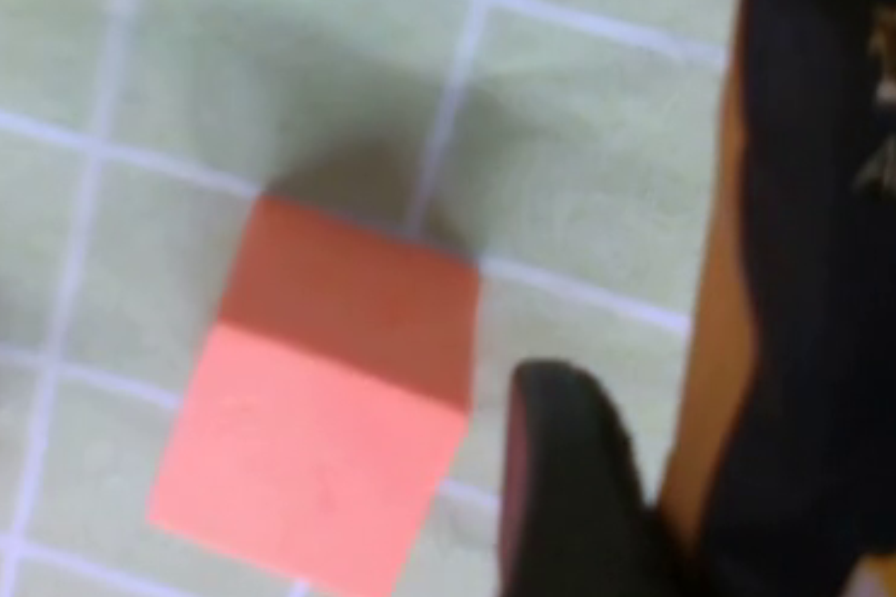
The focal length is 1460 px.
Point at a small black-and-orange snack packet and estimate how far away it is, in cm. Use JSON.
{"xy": [892, 245], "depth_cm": 8.4}
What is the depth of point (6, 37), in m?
0.209
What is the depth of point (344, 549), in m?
0.191
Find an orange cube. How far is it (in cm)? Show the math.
Position in the image: (324, 395)
Edges: (267, 568), (390, 235)
Size in pixels = √((390 − 267)² + (568 − 235)²) = 355 px
True size ≈ 4.8 cm
Distance = focal length × true size / size in pixels = 1460 × 4.8 / 355 = 19.7 cm
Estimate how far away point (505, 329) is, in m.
0.214
